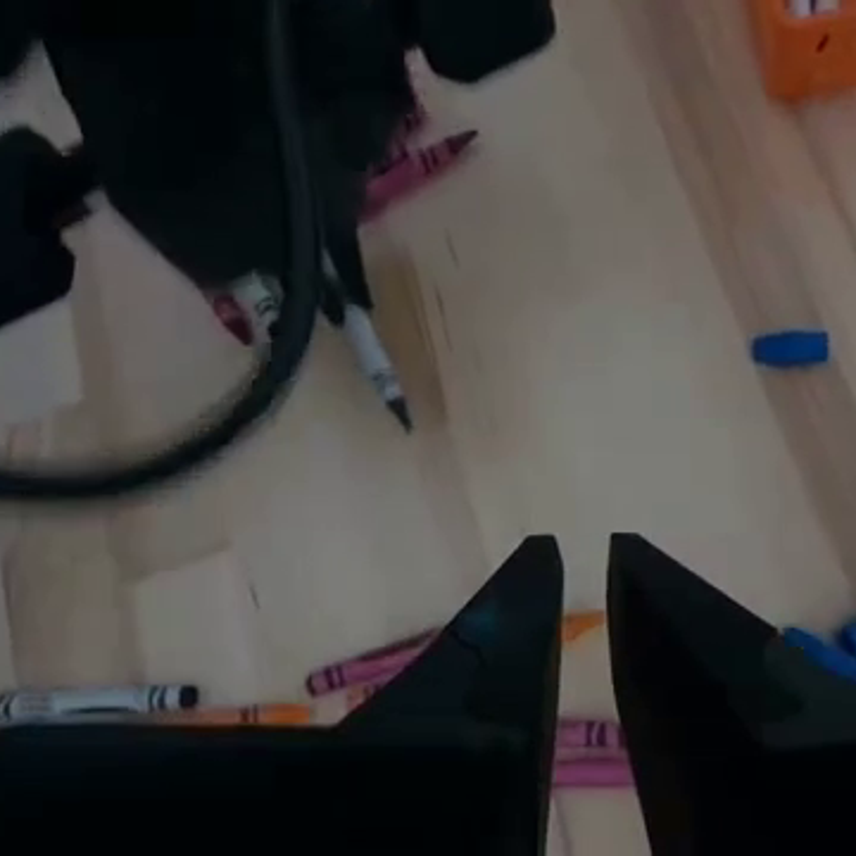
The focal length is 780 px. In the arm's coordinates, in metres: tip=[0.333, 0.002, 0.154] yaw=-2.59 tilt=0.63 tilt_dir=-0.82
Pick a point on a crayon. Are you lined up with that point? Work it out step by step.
Crayon: at (367, 353)
Spot straight below the gripper: (604, 607)
Offset right in the picture ≈ -0.082 m
Offset up in the picture ≈ 0.089 m
Picture right, in the arm's axes = (cos(yaw), sin(yaw)) = (cos(-2.59), sin(-2.59)) = (-0.852, -0.524)
Picture up, in the arm's axes = (-sin(yaw), cos(yaw)) = (0.524, -0.852)
Move = offset right · picture right + offset up · picture up = -0.082 · (-0.852, -0.524) + 0.089 · (0.524, -0.852) = (0.116, -0.033) m
New position = tip + move = (0.333, 0.002) + (0.116, -0.033) = (0.449, -0.031) m
Length of the move = √(0.116² + (-0.033)²) = 0.121 m
Lined up (within 0.02 m)? 0.121 ≥ 0.02, so no
